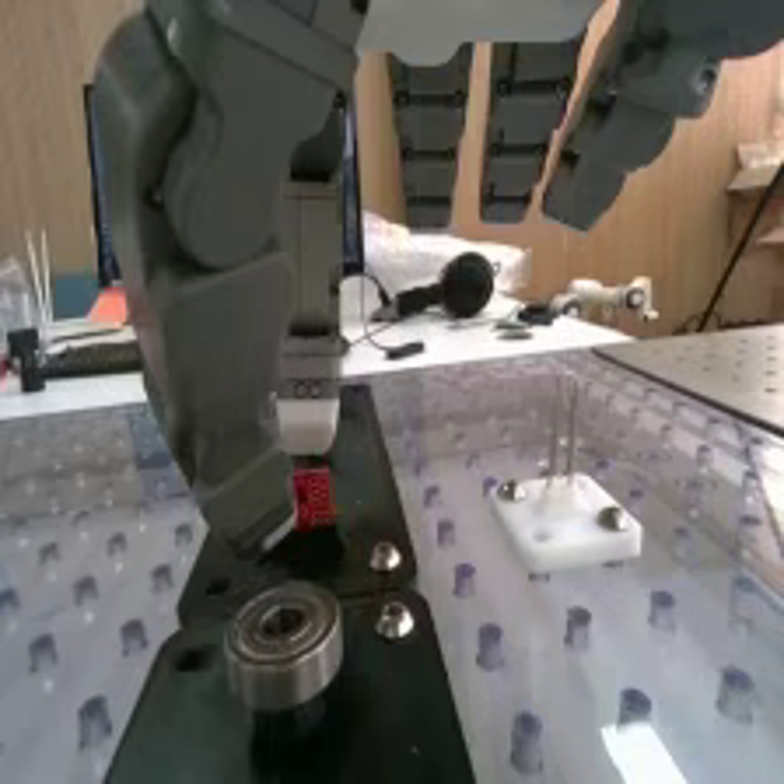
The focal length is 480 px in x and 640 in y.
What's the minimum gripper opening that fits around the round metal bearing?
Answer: 0.9 in
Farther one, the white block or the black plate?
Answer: the white block
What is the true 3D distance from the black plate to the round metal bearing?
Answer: 1.0 in
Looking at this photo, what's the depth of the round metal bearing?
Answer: 3.6 in
